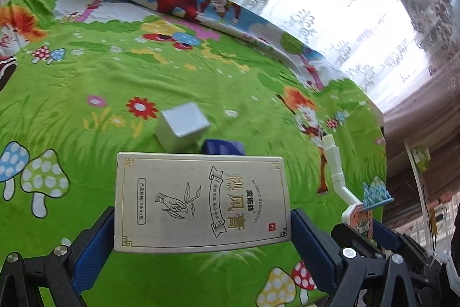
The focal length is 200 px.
[request] How wide must the gripper open to fit around the cream carton near (203, 202) (cm)? Tell me briefly.
[reply] My estimate is 5.0 centimetres.
[request] Depth of the silver cube near (182, 126) from the viewer (cm)? Tell me briefly.
[reply] Approximately 19.5 centimetres.
[request] What distance separates the cartoon cloth near (77, 88) from the camera (cm)? Tell me briefly.
[reply] That's 21.1 centimetres.
[request] What's the z-distance of the blue block near (224, 148) from the camera (cm)? Tell me briefly.
[reply] 22.1 centimetres.
